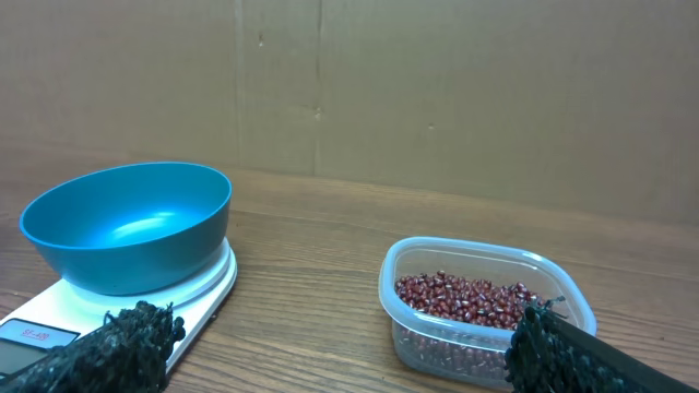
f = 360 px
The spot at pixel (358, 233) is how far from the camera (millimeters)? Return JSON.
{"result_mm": 478}
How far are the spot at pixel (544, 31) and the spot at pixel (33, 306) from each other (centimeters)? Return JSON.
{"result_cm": 66.4}
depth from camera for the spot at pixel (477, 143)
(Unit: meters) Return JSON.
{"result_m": 0.569}
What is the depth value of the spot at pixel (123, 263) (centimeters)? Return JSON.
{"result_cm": 26.4}
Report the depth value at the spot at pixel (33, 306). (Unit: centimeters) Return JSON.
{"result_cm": 30.4}
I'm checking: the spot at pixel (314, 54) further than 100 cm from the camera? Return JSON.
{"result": false}
